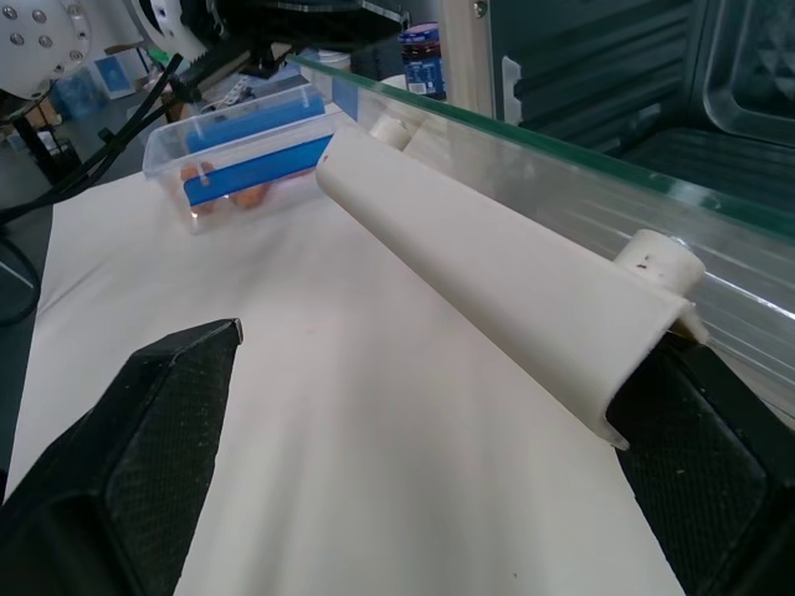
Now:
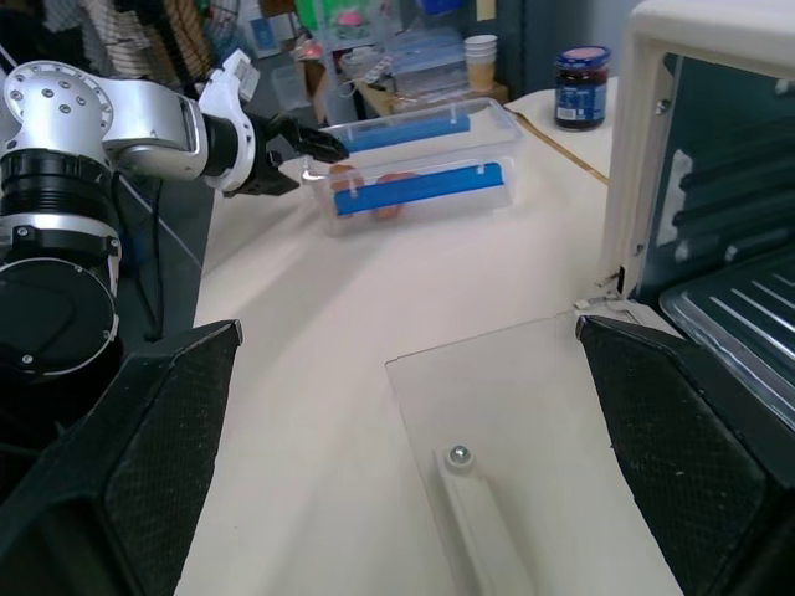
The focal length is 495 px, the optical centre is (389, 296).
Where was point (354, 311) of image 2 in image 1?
[223, 301]
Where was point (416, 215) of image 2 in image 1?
[281, 201]
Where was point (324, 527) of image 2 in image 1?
[203, 526]
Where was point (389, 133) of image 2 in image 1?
[242, 123]
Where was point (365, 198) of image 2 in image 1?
[218, 183]
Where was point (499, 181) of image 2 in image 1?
hidden
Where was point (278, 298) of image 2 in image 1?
[137, 306]
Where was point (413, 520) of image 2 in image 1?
[304, 492]
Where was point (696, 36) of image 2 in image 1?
out of view
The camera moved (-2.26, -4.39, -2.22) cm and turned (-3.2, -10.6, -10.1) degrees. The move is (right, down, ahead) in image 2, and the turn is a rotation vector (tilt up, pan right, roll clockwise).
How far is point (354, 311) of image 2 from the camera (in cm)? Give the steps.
In image 1: (223, 301)
Lens distortion: small
Corrected for the turn = (223, 301) rotated by (3.2, 10.6, 10.1) degrees = (323, 254)
Disparity in y = 254 − 311 = -57 px
Pixels from centre = 254 − 296 = -42 px
Depth = (focal length × move down − pixels from centre × move ahead) ÷ disparity = (495 × (-4.39) − (-42) × (-2.22)) ÷ (-57) = (-2173.05 − 93.24) ÷ (-57) = -2266.29 ÷ (-57) = 39.8 cm
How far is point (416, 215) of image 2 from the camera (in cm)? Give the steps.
In image 1: (281, 201)
Lens distortion: small
Corrected for the turn = (281, 201) rotated by (3.2, 10.6, 10.1) degrees = (394, 165)
Disparity in y = 165 − 215 = -50 px
Pixels from centre = 165 − 296 = -131 px
Depth = (focal length × move down − pixels from centre × move ahead) ÷ disparity = (495 × (-4.39) − (-131) × (-2.22)) ÷ (-50) = (-2173.05 − 290.82) ÷ (-50) = -2463.87 ÷ (-50) = 49.3 cm
